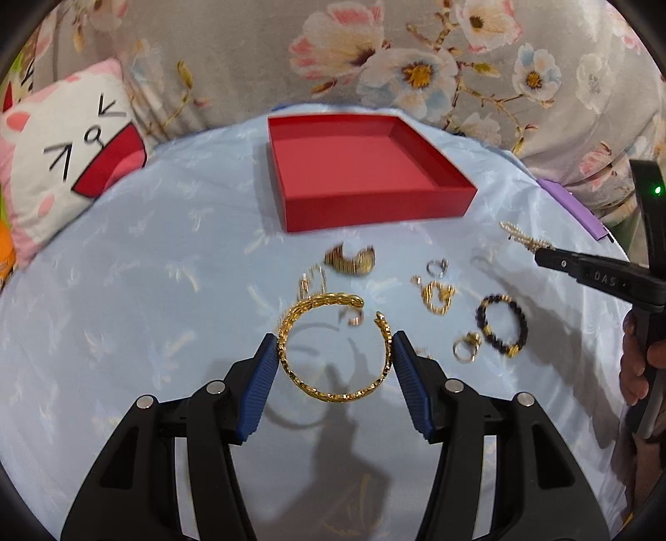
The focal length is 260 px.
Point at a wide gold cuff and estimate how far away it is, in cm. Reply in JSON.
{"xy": [348, 263], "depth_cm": 22.0}
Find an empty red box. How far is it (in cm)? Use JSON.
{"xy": [357, 175], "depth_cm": 34.4}
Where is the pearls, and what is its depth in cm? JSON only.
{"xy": [522, 237], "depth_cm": 21.3}
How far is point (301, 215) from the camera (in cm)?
24.5
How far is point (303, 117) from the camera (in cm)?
37.2
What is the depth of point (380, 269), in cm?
23.5
